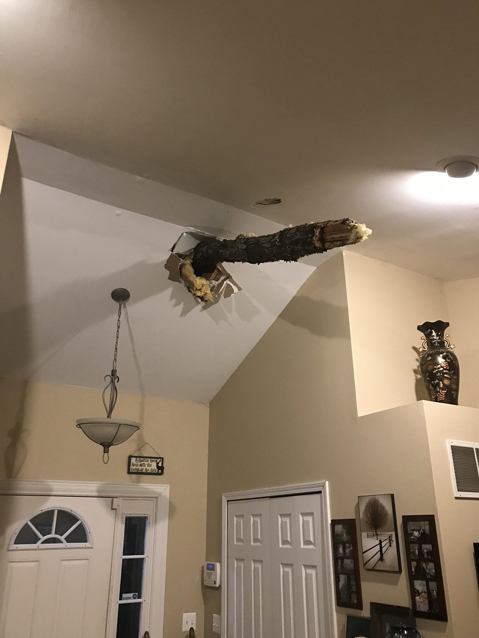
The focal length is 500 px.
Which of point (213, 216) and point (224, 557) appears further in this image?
point (224, 557)

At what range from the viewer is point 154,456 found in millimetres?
4145

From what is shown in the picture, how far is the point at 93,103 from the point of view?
1.97 meters

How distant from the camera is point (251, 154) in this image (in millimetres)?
2238

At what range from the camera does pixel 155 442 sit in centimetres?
420

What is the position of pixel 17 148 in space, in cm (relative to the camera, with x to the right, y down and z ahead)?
(-103, -79, 233)

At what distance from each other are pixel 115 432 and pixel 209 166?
1.50m

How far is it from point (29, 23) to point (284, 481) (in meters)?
2.95

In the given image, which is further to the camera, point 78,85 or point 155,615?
point 155,615

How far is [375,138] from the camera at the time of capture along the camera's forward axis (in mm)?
2068

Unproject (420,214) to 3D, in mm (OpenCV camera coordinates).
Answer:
(970, -558, 2680)

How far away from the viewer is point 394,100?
1.86 metres

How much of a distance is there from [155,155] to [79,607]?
314 cm

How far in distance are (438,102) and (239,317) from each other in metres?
2.23

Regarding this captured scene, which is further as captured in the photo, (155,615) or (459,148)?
(155,615)

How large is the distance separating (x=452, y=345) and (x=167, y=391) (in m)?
2.29

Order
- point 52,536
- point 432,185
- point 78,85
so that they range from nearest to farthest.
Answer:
point 78,85
point 432,185
point 52,536

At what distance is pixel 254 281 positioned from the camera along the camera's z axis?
353 cm

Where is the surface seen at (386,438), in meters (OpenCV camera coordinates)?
(0.81, 0.66, 2.76)

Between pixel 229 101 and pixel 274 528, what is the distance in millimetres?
2732

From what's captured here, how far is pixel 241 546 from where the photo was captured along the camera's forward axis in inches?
147

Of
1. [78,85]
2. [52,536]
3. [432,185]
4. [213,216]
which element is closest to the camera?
[78,85]

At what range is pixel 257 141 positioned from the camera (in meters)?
2.14
